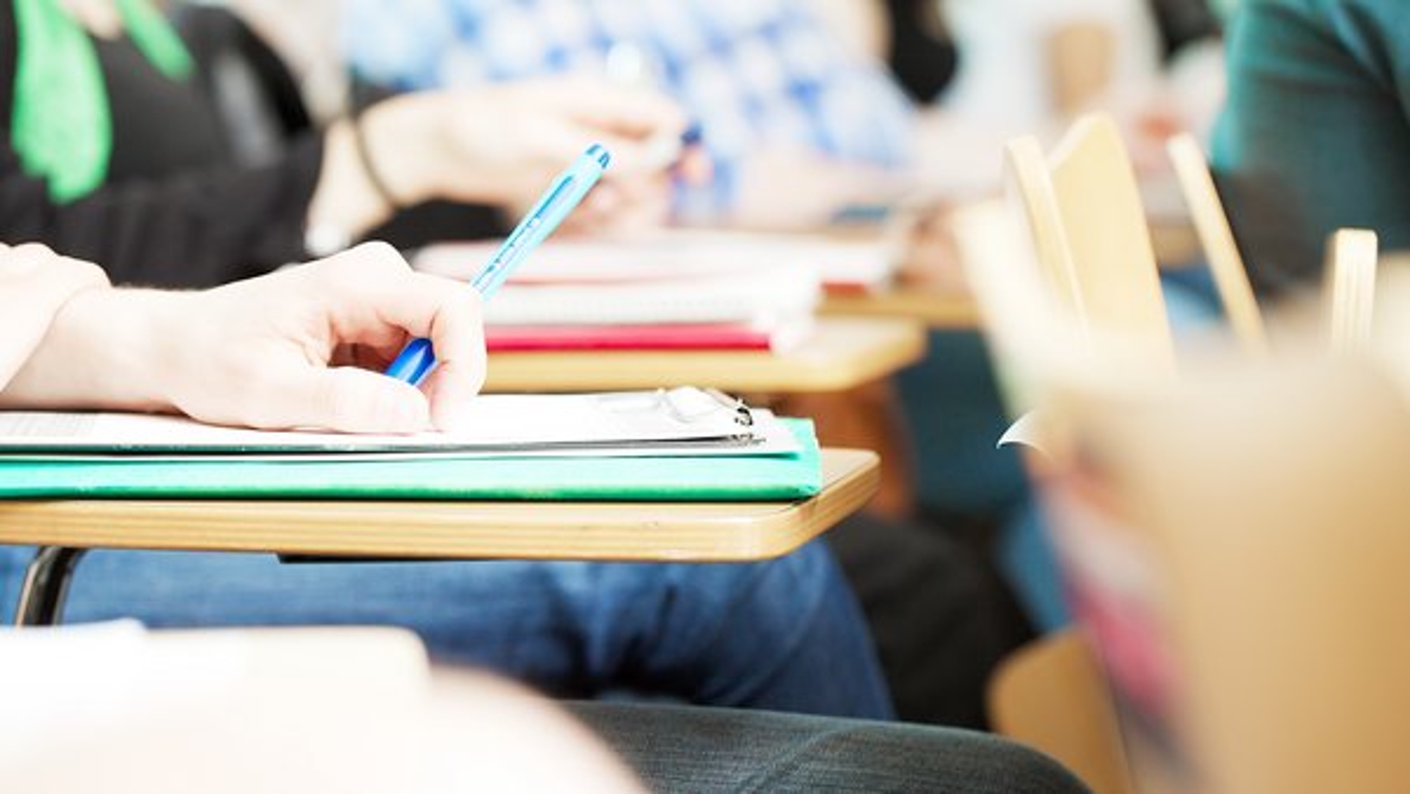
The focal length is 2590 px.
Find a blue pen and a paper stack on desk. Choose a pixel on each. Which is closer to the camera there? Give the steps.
Blue pen: pixel (515, 250), depth ≈ 106.3 cm
Paper stack on desk: pixel (666, 292), depth ≈ 129.2 cm
Depths: 106.3 < 129.2
Closer: blue pen
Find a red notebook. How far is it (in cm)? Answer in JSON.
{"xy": [626, 337], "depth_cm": 128.3}
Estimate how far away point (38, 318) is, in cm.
104.1
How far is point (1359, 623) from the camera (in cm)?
71.3
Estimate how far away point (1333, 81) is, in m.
1.19
